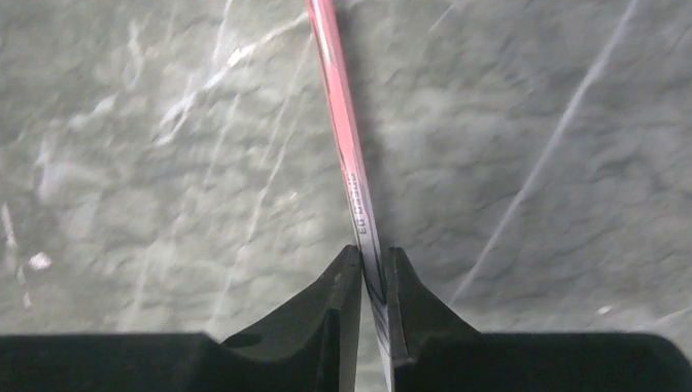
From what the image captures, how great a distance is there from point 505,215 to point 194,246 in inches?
4.20

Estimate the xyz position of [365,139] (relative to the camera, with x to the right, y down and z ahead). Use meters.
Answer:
(0.006, -0.018, 0.141)

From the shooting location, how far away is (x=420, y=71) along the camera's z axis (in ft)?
0.433

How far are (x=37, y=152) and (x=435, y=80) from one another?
0.132 metres

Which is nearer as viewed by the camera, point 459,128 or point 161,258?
point 459,128

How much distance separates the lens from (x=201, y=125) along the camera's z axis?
0.480 feet

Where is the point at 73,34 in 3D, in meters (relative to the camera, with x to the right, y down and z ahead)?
(-0.082, -0.049, 0.143)

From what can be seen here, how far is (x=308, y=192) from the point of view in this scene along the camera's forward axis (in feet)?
0.488

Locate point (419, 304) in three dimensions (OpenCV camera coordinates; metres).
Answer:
(0.015, 0.022, 0.091)

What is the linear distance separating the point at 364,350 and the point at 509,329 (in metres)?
0.054

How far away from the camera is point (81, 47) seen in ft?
0.472

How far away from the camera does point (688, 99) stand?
12.3 centimetres

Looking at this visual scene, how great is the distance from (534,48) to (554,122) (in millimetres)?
23

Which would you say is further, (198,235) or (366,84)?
(198,235)

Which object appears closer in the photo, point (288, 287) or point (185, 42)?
point (185, 42)

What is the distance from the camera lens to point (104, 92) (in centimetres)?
14.7

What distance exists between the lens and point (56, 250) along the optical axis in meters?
0.168

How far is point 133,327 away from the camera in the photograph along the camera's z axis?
0.175 m

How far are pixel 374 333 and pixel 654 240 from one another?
0.333ft

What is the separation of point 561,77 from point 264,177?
98 millimetres

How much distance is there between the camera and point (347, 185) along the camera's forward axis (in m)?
0.145
